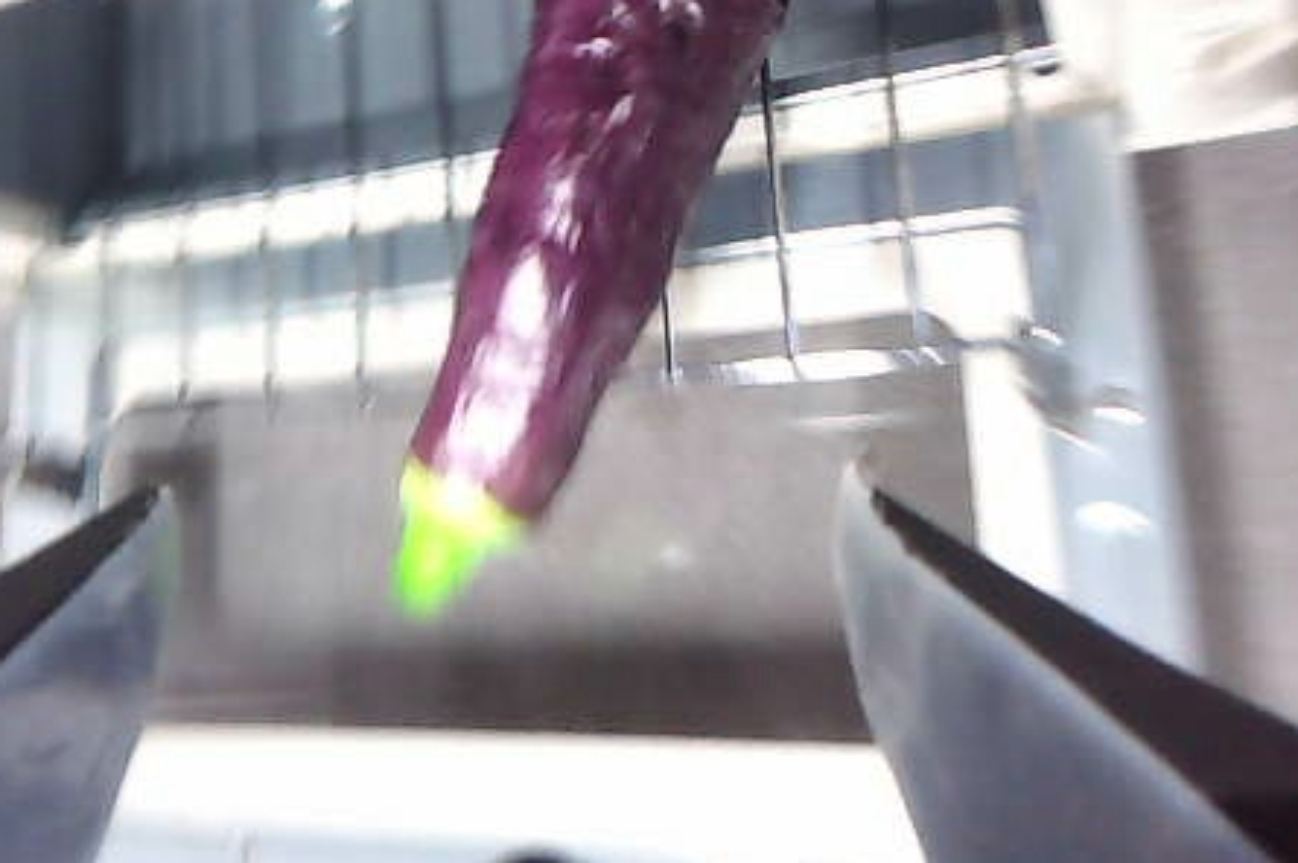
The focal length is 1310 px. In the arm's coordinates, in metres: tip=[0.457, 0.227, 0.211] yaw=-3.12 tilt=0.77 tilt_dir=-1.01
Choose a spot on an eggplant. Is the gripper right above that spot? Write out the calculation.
Eggplant: pixel (605, 164)
Going straight down, the gripper lands at: (887, 587)
Error right in the image ~ -0.020 m
Error up in the image ~ 0.065 m
Image right, in the arm's axes = (cos(yaw), sin(yaw)) = (cos(-3.12), sin(-3.12)) = (-1.000, -0.022)
Image up, in the arm's axes = (-sin(yaw), cos(yaw)) = (0.022, -1.000)
Move = error right * image right + error up * image up = -0.020 * (-1.000, -0.022) + 0.065 * (0.022, -1.000) = (0.021, -0.065) m
Target = tip + move = (0.457, 0.227) + (0.021, -0.065) = (0.478, 0.162) m
Length of the move = sqrt(0.021**2 + (-0.065)**2) = 0.068 m
Lined up (within 0.02 m)? 0.068 >= 0.02, so no
